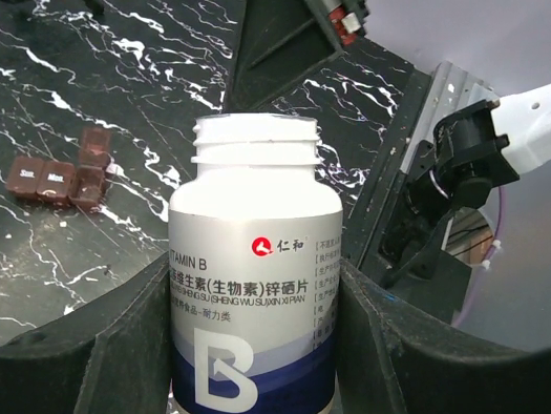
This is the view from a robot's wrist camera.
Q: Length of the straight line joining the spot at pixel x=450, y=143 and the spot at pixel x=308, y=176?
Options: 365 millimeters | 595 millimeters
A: 365 millimeters
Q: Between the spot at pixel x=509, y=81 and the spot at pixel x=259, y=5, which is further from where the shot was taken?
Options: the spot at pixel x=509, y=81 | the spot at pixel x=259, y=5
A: the spot at pixel x=509, y=81
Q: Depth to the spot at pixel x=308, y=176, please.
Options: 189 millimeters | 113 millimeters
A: 113 millimeters
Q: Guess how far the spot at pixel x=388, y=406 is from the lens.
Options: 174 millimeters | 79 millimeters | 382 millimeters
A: 79 millimeters
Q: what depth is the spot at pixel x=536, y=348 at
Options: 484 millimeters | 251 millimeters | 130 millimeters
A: 484 millimeters
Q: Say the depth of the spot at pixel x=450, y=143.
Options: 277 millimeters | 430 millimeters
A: 430 millimeters
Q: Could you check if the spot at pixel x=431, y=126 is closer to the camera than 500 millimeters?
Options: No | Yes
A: No
